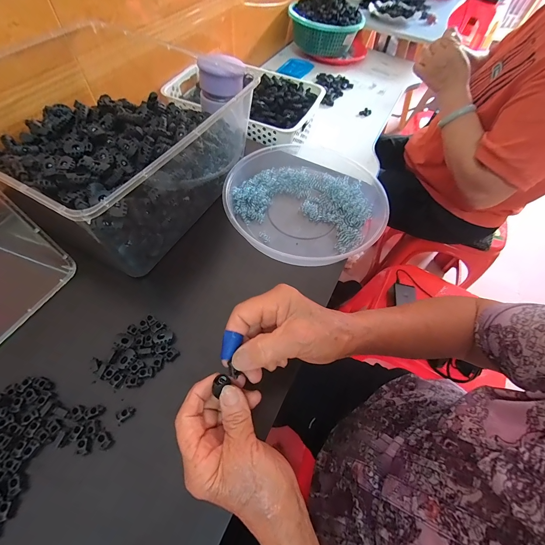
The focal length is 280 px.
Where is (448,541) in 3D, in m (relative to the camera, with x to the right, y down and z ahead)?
(0.133, 0.203, 0.211)

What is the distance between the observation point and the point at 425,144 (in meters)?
0.742

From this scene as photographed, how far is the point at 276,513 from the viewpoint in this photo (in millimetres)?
199

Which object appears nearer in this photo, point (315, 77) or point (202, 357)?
point (202, 357)

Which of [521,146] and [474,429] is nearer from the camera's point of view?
[474,429]

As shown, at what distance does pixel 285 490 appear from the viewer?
0.208 m

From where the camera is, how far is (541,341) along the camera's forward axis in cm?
23.8

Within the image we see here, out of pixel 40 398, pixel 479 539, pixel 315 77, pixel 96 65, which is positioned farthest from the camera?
pixel 315 77

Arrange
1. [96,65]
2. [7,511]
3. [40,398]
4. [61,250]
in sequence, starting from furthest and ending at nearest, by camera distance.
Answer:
[96,65] > [61,250] > [40,398] > [7,511]

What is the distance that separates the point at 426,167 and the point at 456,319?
548mm

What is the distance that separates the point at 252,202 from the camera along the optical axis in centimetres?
42.7

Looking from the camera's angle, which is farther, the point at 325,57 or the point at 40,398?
the point at 325,57

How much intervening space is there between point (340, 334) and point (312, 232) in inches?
8.57

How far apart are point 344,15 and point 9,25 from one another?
2.922 ft

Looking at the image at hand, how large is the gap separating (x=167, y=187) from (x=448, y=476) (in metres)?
0.380

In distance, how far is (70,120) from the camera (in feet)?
1.164

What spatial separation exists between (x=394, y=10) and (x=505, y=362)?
128.9 cm

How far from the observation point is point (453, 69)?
0.578 meters

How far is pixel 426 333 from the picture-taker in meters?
0.296

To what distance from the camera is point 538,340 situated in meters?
0.241

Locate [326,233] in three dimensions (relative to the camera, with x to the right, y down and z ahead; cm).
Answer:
(8.1, -5.9, 41.7)

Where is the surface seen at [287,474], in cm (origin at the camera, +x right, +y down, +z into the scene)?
(1.2, 16.1, 22.2)

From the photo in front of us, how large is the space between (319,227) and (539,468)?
1.079 feet
